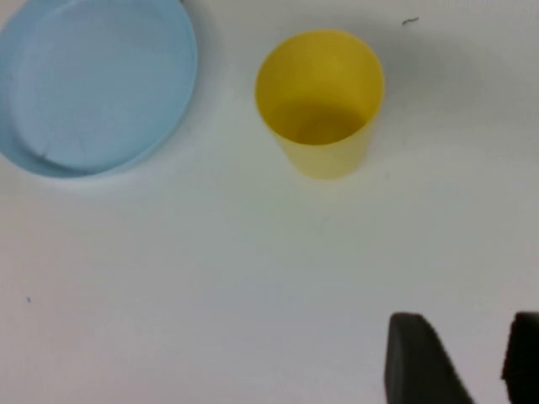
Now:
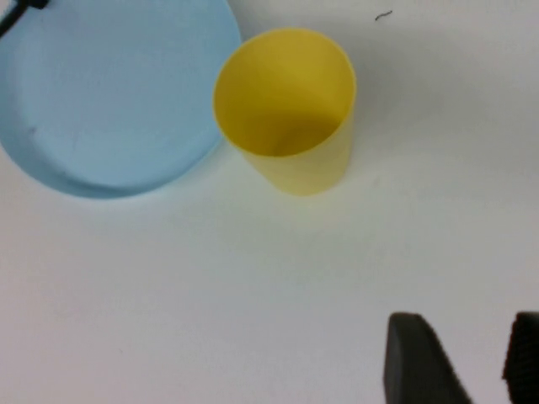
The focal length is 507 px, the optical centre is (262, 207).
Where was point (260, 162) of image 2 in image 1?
[290, 148]
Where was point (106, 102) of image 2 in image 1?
[146, 72]
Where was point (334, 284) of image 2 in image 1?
[340, 261]
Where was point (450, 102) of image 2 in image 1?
[462, 109]
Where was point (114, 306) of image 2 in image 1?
[141, 260]
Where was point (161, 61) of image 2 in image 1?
[200, 39]
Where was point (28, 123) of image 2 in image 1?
[71, 84]
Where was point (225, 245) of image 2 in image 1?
[246, 216]
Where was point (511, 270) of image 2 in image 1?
[497, 265]
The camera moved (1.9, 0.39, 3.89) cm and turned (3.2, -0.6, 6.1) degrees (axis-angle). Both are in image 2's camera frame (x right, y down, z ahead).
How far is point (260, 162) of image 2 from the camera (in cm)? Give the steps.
Match in image 1: (290, 148)
Lens distortion: small
Without the rotation = (290, 148) rotated by (-3.2, 0.6, -6.1) degrees = (290, 174)
Shift in x = 290 - 260 = 30 px
Pixels from centre = 290 - 262 = 28 px
Depth = (focal length * move right - pixels from centre * move ahead) / shift = (507 * 1.9 - 28 * 3.89) / 30 = (963.3 - 108.92) / 30 = 854.38 / 30 = 28.5 cm
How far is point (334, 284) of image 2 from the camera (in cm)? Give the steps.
Match in image 1: (340, 261)
Lens distortion: small
Without the rotation = (340, 261) rotated by (-3.2, 0.6, -6.1) degrees = (353, 281)
Shift in x = 353 - 334 = 19 px
Pixels from centre = 353 - 262 = 91 px
Depth = (focal length * move right - pixels from centre * move ahead) / shift = (507 * 1.9 - 91 * 3.89) / 19 = (963.3 - 353.99) / 19 = 609.31 / 19 = 32.1 cm
